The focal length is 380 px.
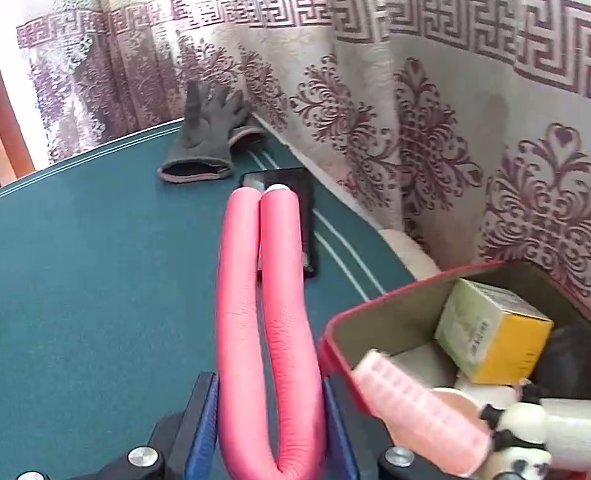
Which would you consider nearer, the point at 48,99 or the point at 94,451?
the point at 94,451

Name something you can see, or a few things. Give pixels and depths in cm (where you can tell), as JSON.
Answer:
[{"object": "yellow-green carton", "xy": [492, 332], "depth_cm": 18.2}, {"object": "folded pink foam roller", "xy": [268, 323]}, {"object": "patterned curtain", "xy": [558, 173], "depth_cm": 18.6}, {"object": "red box", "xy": [343, 335]}]

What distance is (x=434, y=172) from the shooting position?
318 mm

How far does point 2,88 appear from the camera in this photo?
1.79m

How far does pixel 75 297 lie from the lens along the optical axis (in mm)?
305

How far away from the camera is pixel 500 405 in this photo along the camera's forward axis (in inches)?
7.03

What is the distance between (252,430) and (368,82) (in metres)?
0.24

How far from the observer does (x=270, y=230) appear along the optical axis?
0.463 feet

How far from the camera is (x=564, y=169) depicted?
180mm

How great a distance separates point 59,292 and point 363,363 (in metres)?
0.30

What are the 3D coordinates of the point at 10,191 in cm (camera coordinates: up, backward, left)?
(9.5, -49.8, 46.0)

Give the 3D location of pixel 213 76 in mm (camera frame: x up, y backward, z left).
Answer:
(305, -651, 145)

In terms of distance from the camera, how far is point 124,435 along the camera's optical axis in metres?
0.20

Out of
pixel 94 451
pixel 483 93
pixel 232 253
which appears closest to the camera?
pixel 232 253

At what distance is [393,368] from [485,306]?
2.96 inches

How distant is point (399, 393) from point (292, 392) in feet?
0.23

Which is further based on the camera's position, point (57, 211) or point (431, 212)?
point (57, 211)

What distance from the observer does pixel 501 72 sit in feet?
0.68
